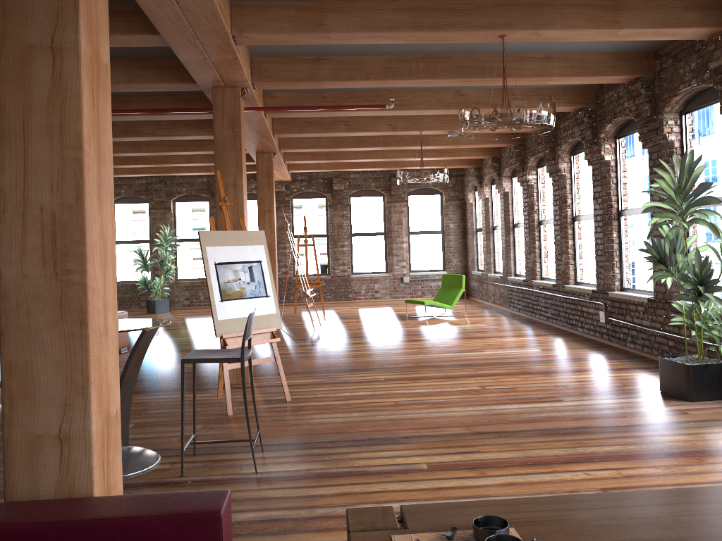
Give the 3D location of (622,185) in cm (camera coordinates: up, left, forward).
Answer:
(72, -337, 807)

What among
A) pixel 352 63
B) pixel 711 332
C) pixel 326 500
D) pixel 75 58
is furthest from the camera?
pixel 352 63

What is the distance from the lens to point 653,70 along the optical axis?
6.77m

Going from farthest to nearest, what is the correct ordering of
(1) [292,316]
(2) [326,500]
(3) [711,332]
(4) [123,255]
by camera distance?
(4) [123,255]
(1) [292,316]
(3) [711,332]
(2) [326,500]

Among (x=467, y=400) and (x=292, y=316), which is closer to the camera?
(x=467, y=400)

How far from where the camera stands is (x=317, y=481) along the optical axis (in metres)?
3.68

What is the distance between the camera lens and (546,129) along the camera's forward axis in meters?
5.41

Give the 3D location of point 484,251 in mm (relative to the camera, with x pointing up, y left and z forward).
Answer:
(-232, -2816, 14214)

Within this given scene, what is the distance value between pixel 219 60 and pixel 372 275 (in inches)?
419

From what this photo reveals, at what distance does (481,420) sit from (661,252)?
2184 mm

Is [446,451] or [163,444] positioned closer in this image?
[446,451]

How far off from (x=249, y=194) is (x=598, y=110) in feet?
31.8

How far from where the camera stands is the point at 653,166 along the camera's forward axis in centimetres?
696

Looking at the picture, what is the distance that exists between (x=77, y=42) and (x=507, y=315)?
34.4 feet

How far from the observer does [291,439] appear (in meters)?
4.50

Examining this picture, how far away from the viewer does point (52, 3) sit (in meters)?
2.07

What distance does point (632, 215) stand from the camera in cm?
775

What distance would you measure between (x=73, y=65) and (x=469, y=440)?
3.46 m

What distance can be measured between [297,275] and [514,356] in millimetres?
7036

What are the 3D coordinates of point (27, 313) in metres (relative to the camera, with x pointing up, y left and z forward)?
(-0.24, 1.10, 2.06)

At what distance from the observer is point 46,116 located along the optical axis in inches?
81.4

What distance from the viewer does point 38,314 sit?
206 centimetres

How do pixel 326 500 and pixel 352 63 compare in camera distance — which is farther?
pixel 352 63
